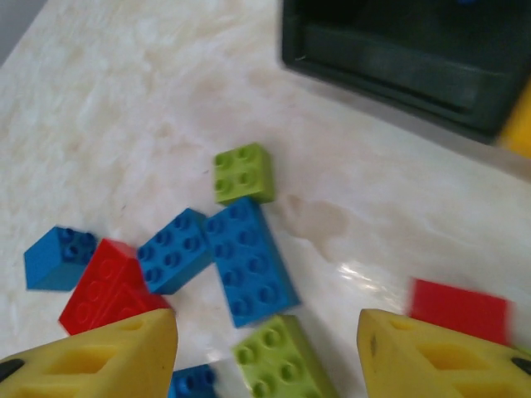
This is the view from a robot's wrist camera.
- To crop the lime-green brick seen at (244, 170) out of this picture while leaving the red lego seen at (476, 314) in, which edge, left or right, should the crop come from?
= left
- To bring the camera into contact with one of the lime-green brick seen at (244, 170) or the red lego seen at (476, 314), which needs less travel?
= the red lego
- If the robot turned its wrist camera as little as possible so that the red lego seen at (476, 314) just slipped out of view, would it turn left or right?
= left
